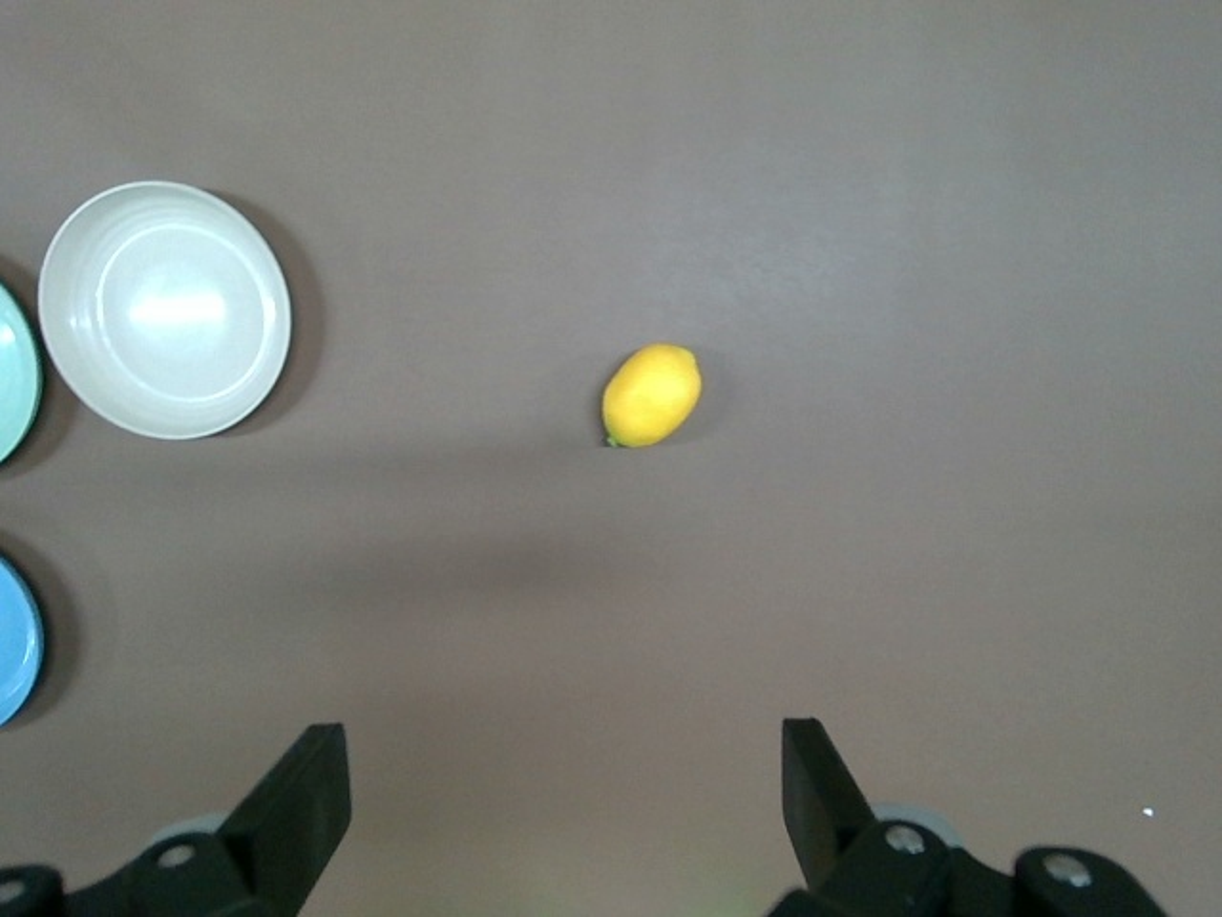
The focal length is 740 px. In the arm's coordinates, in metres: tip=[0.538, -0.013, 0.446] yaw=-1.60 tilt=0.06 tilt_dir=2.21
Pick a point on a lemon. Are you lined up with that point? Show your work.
Lemon: pixel (652, 396)
Where the gripper would land: (620, 451)
Offset right in the picture: about 0.025 m
Offset up in the picture: about 0.049 m
Picture right, in the arm's axes = (cos(yaw), sin(yaw)) = (cos(-1.60), sin(-1.60)) = (-0.029, -1.000)
Picture up, in the arm's axes = (-sin(yaw), cos(yaw)) = (1.000, -0.029)
Move = offset right * picture right + offset up * picture up = 0.025 * (-0.029, -1.000) + 0.049 * (1.000, -0.029) = (0.048, -0.026) m
Target = tip + move = (0.538, -0.013) + (0.048, -0.026) = (0.586, -0.039) m
Length of the move = sqrt(0.048^2 + (-0.026)^2) = 0.055 m
Lined up (within 0.02 m)? 0.055 >= 0.02, so no
